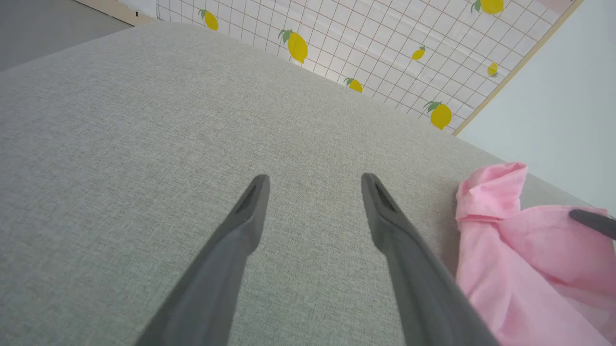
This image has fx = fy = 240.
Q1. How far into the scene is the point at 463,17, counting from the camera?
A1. 670 mm.

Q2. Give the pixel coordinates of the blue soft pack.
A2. Not found.

